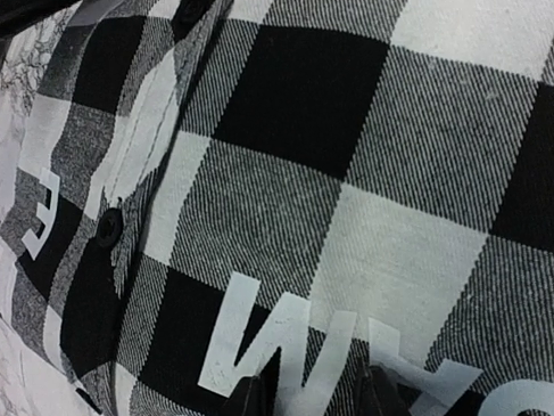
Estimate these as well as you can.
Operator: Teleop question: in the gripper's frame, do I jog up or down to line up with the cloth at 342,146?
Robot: up
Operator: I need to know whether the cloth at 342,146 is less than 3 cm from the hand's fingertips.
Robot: no
